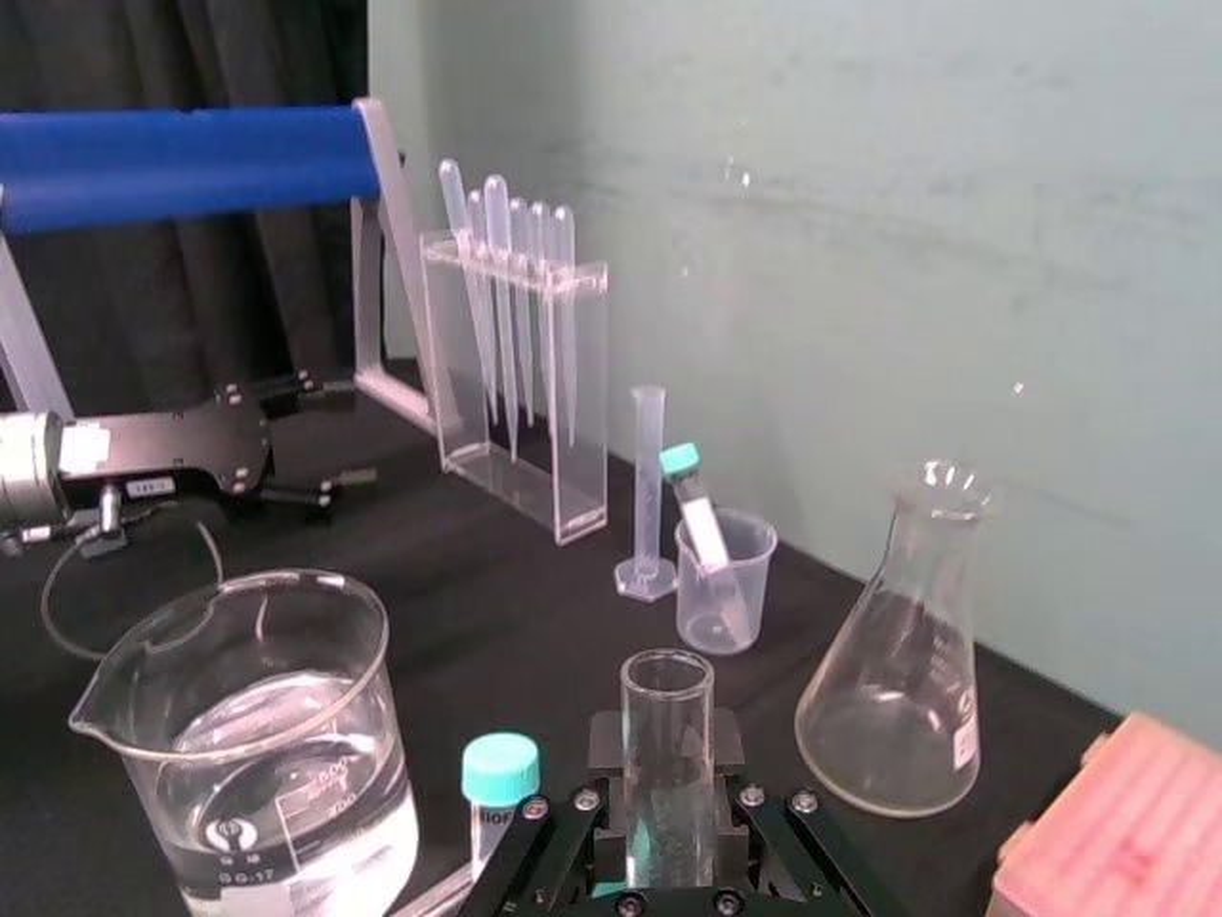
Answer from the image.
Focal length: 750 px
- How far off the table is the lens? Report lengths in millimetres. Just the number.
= 300
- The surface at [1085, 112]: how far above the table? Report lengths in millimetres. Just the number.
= 271
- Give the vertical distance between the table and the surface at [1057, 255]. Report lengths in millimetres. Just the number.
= 170
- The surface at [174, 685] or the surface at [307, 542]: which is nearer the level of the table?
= surface at [307, 542]
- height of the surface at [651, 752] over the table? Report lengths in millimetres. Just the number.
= 198
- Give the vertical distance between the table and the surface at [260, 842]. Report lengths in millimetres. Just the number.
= 80
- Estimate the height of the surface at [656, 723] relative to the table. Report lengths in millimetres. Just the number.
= 203
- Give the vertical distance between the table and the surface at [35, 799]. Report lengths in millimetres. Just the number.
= 0
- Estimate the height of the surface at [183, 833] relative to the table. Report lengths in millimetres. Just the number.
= 85
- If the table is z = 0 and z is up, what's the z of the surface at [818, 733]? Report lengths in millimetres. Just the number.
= 26
